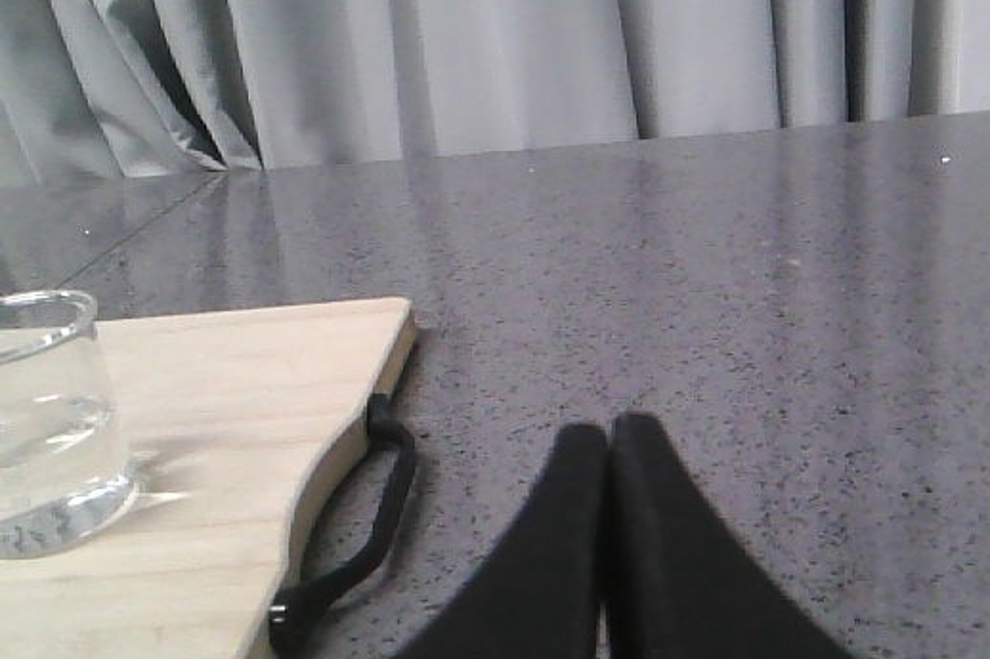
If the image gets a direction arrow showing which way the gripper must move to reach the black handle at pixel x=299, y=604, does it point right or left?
left
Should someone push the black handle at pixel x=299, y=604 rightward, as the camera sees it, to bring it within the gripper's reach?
yes
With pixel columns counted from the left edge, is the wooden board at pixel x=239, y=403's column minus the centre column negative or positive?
negative
